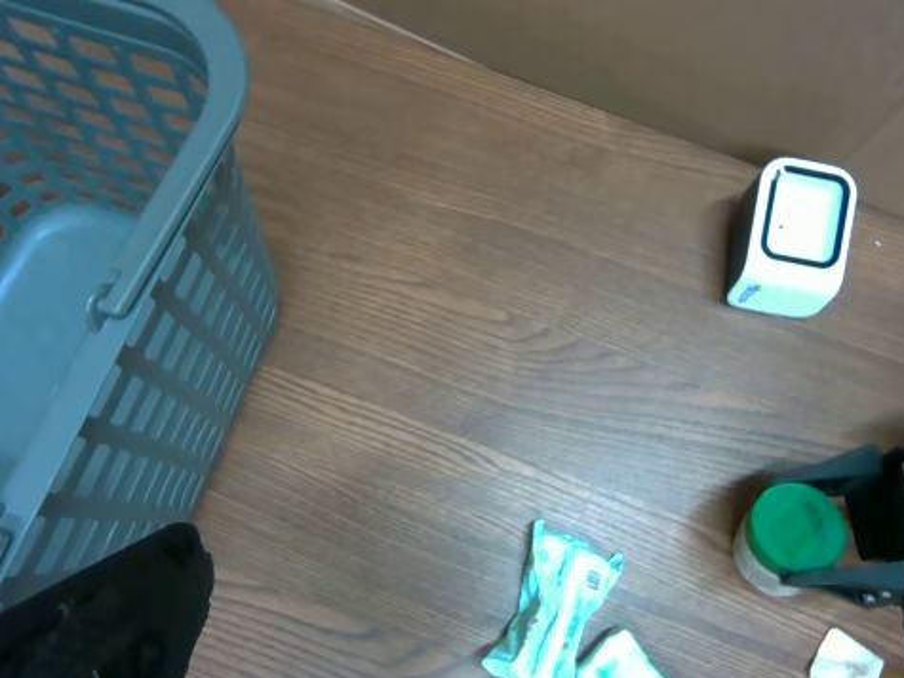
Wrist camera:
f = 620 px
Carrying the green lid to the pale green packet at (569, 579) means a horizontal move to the left in the frame.
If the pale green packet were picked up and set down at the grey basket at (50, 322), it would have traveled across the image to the left.
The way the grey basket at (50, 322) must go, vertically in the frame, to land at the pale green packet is down.
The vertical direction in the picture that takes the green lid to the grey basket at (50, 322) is up.
